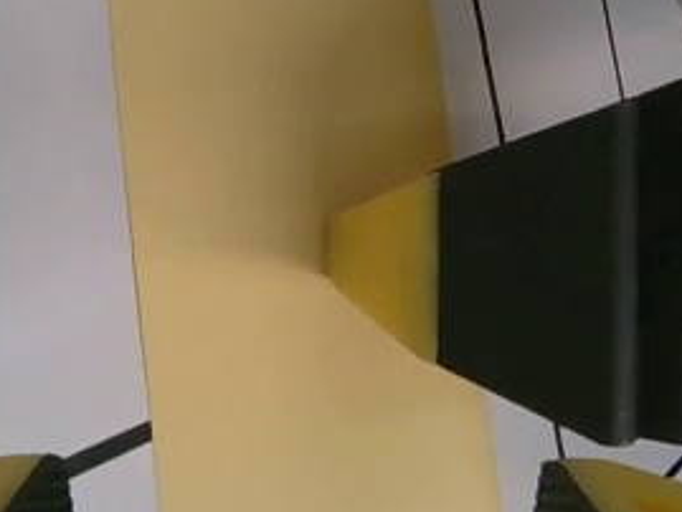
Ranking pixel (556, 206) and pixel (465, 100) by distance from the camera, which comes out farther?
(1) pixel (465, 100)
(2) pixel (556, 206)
(1) pixel (465, 100)
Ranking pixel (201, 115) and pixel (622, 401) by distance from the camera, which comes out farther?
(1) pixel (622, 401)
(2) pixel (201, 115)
(2) pixel (201, 115)
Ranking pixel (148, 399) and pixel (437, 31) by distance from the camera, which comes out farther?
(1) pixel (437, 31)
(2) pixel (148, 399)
(1) pixel (437, 31)
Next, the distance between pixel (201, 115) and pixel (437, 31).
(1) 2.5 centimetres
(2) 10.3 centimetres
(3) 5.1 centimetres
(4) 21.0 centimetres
(2) 10.3 centimetres
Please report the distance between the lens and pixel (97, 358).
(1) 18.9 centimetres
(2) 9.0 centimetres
(1) 18.9 centimetres
